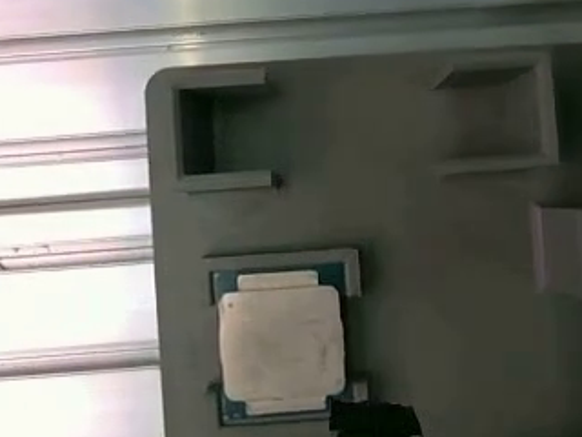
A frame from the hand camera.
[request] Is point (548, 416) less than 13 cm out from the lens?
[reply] No.
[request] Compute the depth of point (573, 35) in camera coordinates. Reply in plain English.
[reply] Around 27.1 cm.
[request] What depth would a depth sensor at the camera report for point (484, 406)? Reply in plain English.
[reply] Somewhere near 27.1 cm.
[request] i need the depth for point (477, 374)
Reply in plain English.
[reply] Maybe 27.1 cm.
